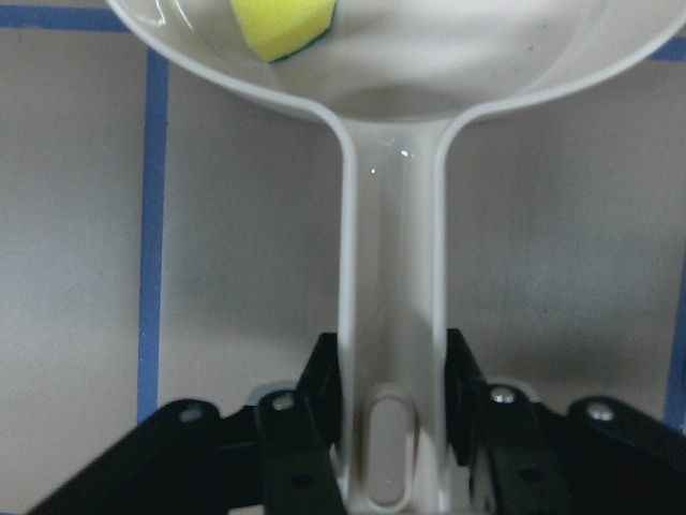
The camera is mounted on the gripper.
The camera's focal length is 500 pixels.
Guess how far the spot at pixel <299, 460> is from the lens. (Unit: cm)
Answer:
That's 8.7 centimeters.
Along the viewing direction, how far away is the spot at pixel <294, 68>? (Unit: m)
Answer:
Looks like 0.202 meters.
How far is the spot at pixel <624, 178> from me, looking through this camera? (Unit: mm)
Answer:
The spot at pixel <624, 178> sits about 216 millimeters away.
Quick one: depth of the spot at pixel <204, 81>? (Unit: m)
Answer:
It's roughly 0.223 meters from the lens.
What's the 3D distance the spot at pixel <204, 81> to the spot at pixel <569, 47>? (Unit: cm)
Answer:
roughly 15.4 centimeters
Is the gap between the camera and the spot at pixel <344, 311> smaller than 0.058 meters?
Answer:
nope
